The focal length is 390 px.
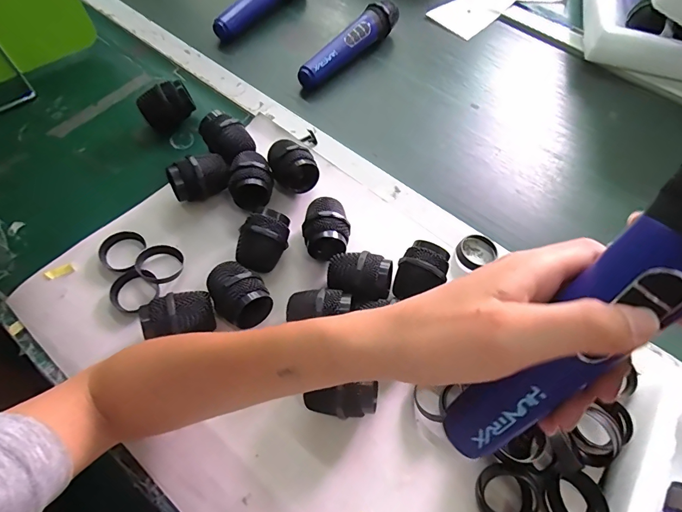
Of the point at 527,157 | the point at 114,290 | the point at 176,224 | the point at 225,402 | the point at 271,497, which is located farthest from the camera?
the point at 527,157

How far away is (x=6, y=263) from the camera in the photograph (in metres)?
0.41

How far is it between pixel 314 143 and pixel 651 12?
1.769ft

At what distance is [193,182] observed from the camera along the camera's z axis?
0.41m

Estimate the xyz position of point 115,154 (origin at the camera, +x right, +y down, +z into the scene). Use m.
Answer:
(-0.286, -0.129, 0.497)

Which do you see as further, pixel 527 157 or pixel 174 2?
pixel 174 2

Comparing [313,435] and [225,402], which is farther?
[313,435]

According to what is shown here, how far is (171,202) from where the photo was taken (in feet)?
1.45

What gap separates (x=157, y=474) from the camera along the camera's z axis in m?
0.32

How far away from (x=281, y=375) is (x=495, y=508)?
22.8cm

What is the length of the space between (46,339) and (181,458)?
0.18 meters

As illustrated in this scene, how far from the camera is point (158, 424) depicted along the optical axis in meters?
0.28

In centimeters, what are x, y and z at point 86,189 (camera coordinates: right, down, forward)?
(-30.3, -7.9, 46.6)

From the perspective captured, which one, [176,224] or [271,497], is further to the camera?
[176,224]

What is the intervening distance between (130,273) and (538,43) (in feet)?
2.24

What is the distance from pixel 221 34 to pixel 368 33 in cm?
21.9

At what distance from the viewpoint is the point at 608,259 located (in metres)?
0.17

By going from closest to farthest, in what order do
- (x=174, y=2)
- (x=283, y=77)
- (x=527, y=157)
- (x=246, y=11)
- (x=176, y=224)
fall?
(x=176, y=224)
(x=527, y=157)
(x=246, y=11)
(x=283, y=77)
(x=174, y=2)

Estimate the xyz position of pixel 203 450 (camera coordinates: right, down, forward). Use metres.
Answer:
(-0.116, 0.164, 0.330)

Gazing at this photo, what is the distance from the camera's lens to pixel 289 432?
0.33m

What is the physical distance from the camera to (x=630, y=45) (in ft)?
1.84

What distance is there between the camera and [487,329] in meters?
0.15

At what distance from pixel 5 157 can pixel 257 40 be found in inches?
15.77
